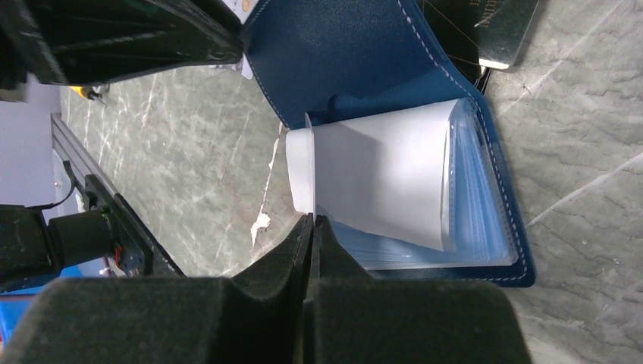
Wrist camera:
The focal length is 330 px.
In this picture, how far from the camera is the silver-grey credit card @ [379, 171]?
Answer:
About 145mm from the camera.
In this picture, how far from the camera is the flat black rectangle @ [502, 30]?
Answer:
About 119mm from the camera.
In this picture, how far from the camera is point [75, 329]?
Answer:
About 30mm from the camera.
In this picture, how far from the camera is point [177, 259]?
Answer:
About 342mm from the camera.
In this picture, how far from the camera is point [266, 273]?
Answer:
About 81mm from the camera.
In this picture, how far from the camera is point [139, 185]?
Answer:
About 375mm from the camera.
